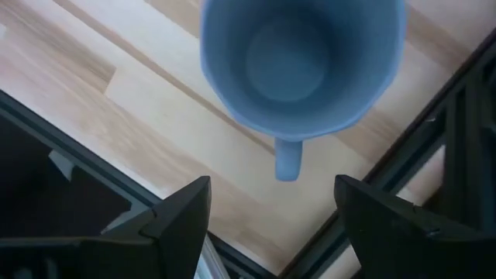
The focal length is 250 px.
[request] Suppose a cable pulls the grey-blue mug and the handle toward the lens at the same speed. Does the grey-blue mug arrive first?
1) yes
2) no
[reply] 2) no
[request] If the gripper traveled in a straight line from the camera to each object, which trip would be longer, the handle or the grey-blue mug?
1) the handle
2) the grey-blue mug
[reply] 2) the grey-blue mug
